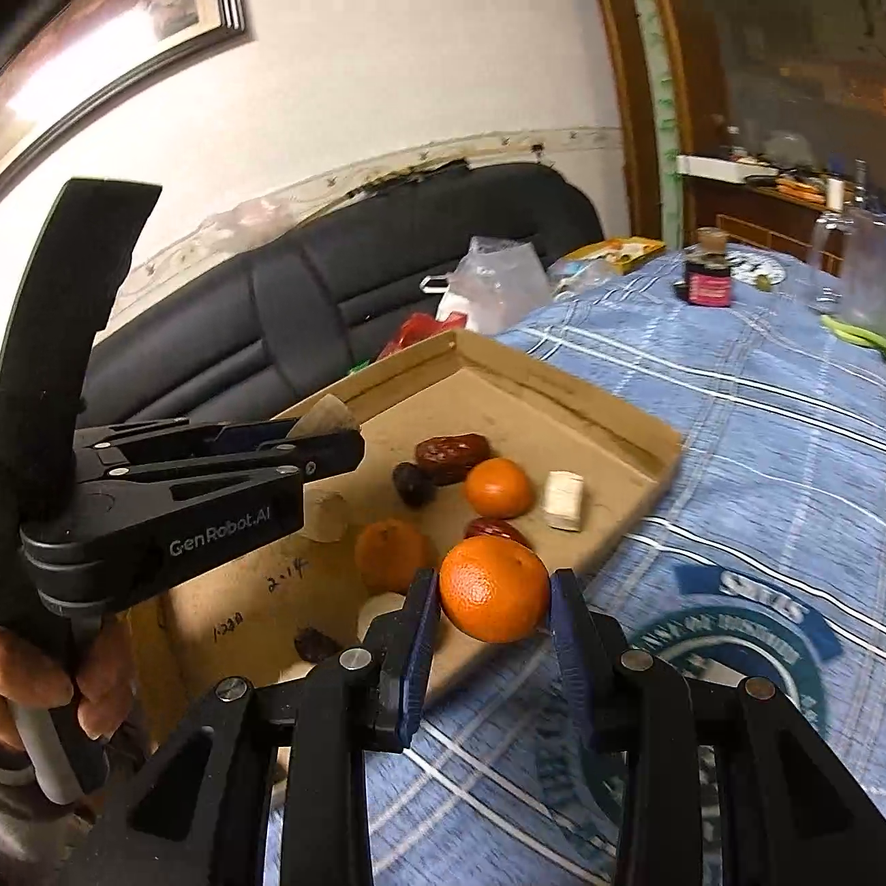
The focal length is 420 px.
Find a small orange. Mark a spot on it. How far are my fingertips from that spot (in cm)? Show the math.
Where the fingertips would meet: pixel (492, 585), depth ≈ 12.9 cm
Small orange: pixel (494, 583), depth ≈ 11.0 cm
Ahead = object depth - fingertip depth = 11.0 - 12.9 = -1.9 cm
Right of the fingertips ≈ 0.0 cm
Down from the fingertips ≈ -0.6 cm
Straight-line distance = sqrt(ahead^2 + right^2 + down^2) = sqrt((-1.9)^2 + 0.0^2 + (-0.6)^2) = 2.0 cm
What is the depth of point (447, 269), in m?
1.00
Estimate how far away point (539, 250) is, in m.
1.09
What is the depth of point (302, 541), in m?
0.23
